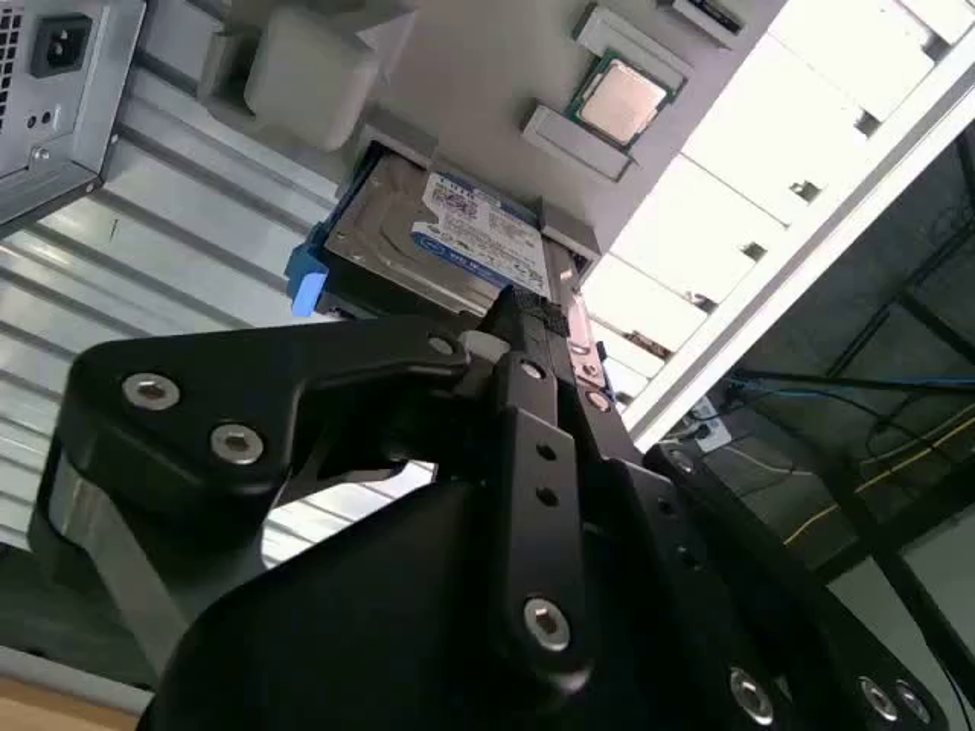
Operator: how wide is the processor chip at x=620, y=99, more than 0.057 m? Reply YES or NO.
Robot: NO
Operator: Depth estimate for the processor chip at x=620, y=99, please.
Robot: Looks like 0.281 m.
